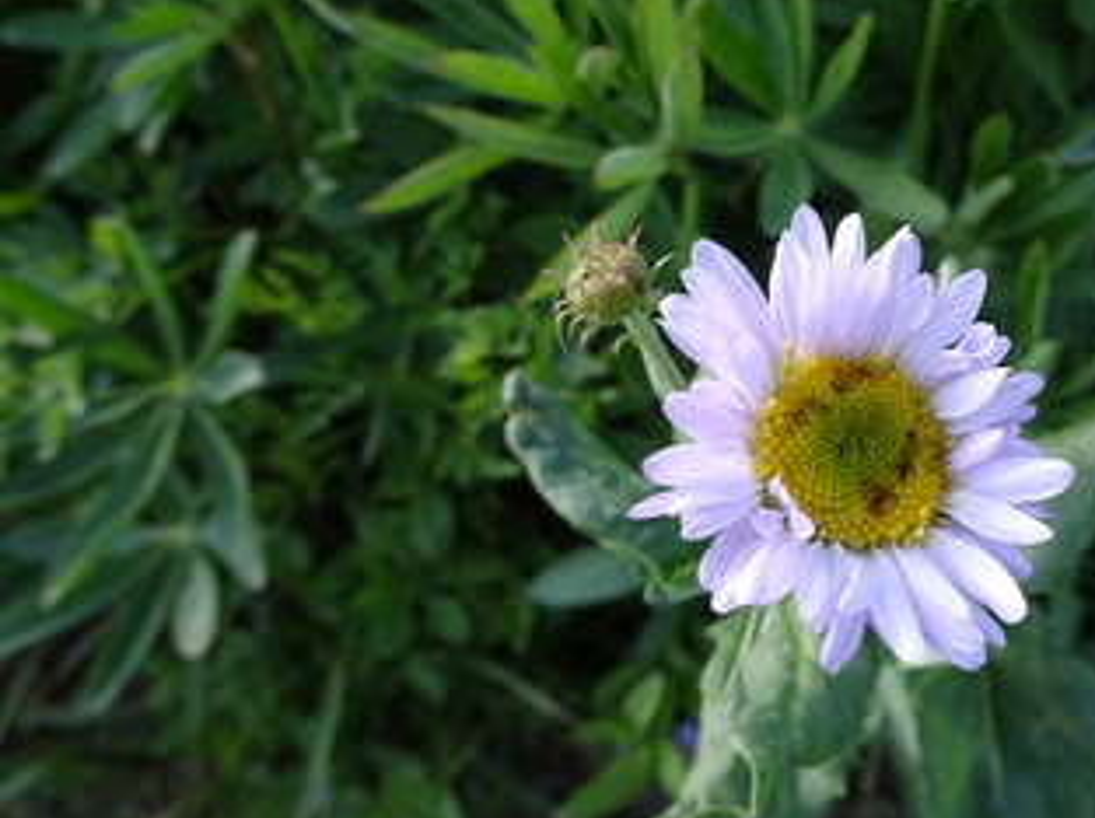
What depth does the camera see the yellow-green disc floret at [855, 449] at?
18.3 cm
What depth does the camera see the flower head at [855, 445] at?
18.4 cm
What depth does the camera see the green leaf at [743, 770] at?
20.0 cm
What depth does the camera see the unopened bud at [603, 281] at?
17.4 cm
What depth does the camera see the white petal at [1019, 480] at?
17.5 cm
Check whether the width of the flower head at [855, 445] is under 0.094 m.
yep
